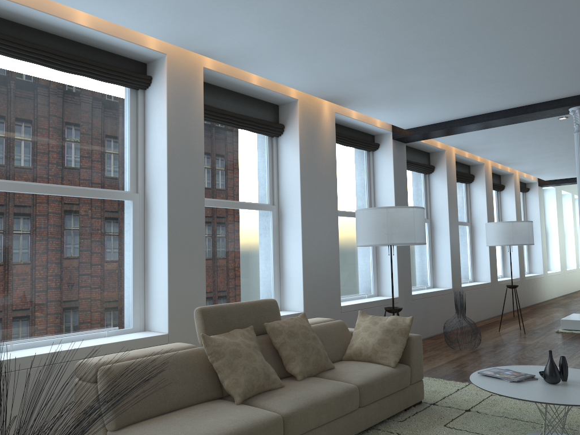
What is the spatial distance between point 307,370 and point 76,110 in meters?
2.70

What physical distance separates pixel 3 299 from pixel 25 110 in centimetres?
137

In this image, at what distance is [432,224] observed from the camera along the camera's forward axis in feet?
28.5

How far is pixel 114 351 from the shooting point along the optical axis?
147 inches

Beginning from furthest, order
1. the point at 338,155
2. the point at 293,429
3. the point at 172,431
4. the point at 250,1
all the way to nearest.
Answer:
the point at 338,155 → the point at 250,1 → the point at 293,429 → the point at 172,431

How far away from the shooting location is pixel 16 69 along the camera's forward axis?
369cm

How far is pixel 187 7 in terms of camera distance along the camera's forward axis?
11.4 ft

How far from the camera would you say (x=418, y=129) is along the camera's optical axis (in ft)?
22.7

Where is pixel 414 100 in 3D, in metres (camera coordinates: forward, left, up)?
(5.72, -1.41, 1.32)

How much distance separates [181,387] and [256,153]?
307cm

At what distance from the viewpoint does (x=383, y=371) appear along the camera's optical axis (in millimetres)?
3864

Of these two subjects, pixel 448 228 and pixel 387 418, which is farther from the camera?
pixel 448 228

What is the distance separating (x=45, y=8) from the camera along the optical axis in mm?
3504

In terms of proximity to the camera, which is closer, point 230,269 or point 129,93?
point 129,93

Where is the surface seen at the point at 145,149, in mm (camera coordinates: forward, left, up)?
(4407, 1257, 596)

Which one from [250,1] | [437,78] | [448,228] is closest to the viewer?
[250,1]

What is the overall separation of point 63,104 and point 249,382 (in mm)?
2561

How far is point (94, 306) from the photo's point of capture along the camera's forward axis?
3.98 m

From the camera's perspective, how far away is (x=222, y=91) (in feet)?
16.8

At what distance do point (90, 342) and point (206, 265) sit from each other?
4.55ft

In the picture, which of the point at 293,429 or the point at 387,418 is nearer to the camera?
the point at 293,429

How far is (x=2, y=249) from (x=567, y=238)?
16.2 meters

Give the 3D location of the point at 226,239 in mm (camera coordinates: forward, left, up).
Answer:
(5084, 642, -218)
